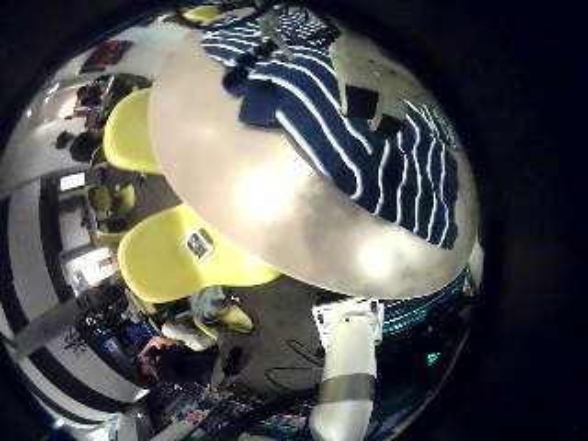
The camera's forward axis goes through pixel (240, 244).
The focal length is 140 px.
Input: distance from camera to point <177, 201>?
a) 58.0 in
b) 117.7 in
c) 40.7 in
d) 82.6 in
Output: a) 58.0 in
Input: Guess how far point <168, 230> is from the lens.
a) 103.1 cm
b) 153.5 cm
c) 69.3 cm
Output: c) 69.3 cm
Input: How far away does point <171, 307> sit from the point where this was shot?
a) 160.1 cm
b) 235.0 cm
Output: a) 160.1 cm
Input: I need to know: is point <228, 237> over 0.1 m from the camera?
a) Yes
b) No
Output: a) Yes
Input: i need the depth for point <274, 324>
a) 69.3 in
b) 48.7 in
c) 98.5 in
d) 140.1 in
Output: b) 48.7 in
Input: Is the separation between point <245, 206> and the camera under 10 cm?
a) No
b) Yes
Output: a) No
